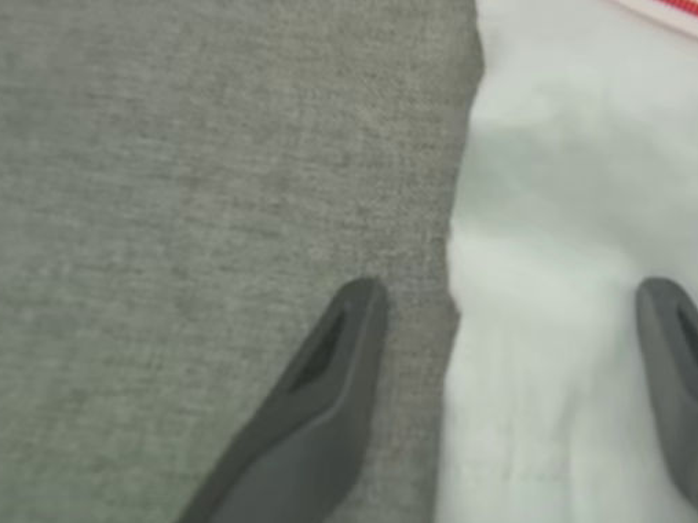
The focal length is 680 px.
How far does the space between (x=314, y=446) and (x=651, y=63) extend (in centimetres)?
7.8

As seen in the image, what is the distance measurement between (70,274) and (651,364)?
84mm

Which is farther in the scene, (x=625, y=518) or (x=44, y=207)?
(x=44, y=207)

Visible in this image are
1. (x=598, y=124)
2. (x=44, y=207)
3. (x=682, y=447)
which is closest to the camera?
(x=682, y=447)

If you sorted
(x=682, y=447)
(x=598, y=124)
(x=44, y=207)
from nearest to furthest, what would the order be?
(x=682, y=447)
(x=598, y=124)
(x=44, y=207)

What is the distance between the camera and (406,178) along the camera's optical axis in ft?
0.361

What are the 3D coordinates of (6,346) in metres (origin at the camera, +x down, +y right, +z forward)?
(0.012, -0.045, 0.106)

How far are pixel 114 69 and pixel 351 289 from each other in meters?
0.062

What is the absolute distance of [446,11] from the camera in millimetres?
127

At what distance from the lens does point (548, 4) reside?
0.114 m

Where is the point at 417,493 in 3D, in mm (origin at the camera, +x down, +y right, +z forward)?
(31, 9, 89)

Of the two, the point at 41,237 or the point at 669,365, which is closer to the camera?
the point at 669,365

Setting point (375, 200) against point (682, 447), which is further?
point (375, 200)

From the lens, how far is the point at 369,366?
0.090 meters

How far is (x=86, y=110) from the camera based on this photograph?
4.90 inches

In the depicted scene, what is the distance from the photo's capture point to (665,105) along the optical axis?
0.309 ft

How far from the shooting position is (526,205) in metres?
0.100

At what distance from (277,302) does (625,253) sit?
2.05 inches

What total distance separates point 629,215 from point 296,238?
0.051m

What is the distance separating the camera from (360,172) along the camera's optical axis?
0.112 metres

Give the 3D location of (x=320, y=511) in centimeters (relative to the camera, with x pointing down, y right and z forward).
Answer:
(2.9, -0.3, 8.1)

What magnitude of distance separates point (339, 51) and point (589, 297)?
64 mm

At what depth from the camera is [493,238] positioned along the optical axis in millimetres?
101
